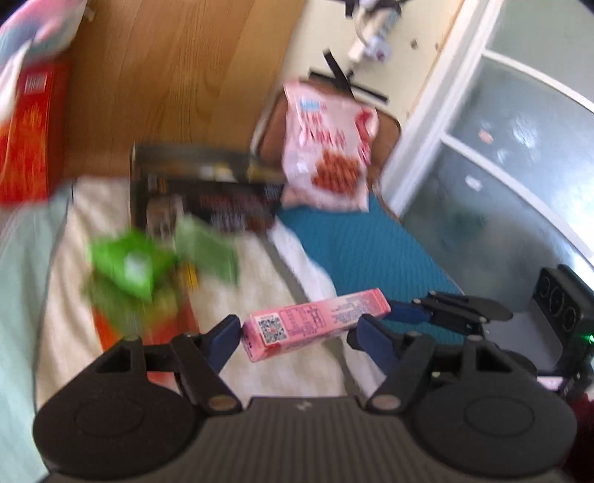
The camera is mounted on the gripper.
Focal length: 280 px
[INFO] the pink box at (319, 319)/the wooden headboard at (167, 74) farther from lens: the wooden headboard
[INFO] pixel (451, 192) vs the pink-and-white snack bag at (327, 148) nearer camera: the pink-and-white snack bag at (327, 148)
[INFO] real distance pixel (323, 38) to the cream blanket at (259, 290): 47.2 cm
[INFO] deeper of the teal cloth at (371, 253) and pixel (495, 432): the teal cloth at (371, 253)
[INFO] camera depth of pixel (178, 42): 29.4 cm
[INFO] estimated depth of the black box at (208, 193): 30.0 cm
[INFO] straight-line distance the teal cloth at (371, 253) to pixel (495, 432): 41.5 cm
